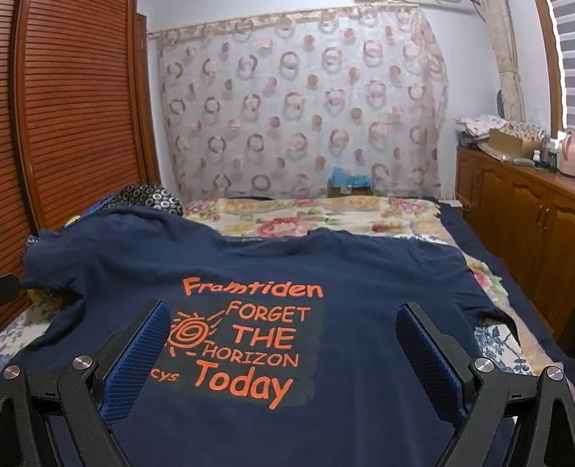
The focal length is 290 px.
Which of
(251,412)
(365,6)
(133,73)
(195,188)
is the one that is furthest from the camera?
(195,188)

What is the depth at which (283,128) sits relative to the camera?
2.100 m

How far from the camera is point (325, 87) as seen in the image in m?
1.939

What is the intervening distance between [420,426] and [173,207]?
1.700ft

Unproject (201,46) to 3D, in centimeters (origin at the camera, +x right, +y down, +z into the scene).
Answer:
(-68.6, -149.3, 188.8)

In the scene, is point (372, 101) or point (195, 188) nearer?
point (372, 101)

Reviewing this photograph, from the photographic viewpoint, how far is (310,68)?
1.895 metres

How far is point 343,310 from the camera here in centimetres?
33.0

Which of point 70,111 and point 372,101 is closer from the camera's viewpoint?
point 70,111

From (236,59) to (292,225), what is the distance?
1.497 metres

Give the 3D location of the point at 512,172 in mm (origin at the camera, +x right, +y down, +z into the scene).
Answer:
(1264, -322, 1229)

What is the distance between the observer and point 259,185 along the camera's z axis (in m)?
2.296

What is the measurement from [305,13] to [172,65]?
115.4cm

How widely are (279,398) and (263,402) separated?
0.047ft

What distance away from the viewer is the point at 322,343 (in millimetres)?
285

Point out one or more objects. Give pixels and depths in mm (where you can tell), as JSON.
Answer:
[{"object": "wooden cabinets", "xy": [539, 229]}, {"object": "bed", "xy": [384, 215], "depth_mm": 1333}, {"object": "dark blue T-shirt", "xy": [291, 379], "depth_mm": 243}, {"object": "spotted curtain", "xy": [305, 98], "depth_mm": 1995}]

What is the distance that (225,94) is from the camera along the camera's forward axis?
6.678 feet

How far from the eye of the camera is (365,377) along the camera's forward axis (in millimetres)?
235
